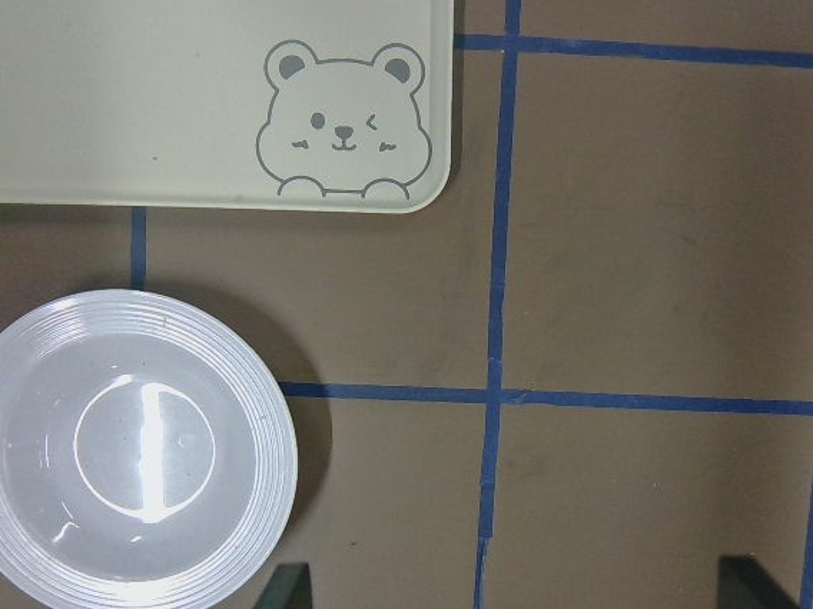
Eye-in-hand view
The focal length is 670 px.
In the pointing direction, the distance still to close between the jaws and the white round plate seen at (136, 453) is 12 inches.
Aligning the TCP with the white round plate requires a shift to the left.
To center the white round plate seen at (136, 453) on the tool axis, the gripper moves 9 inches to the left and 2 inches down.
